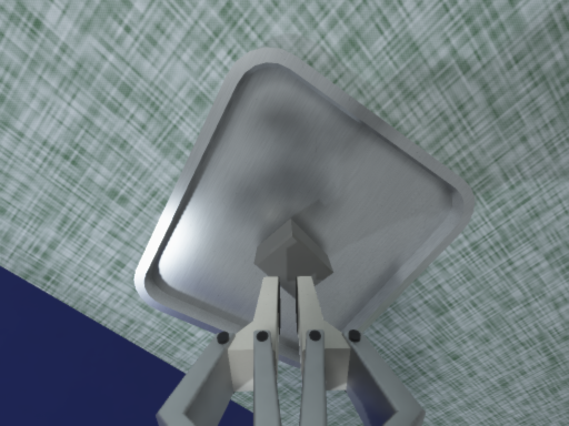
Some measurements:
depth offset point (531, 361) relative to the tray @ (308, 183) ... 6.9 cm.
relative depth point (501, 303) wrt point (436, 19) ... 7.1 cm.
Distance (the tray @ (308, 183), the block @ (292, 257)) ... 4.8 cm.
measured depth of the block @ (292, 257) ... 14.3 cm.
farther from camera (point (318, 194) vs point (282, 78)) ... Point (318, 194).
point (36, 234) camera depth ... 16.4 cm.
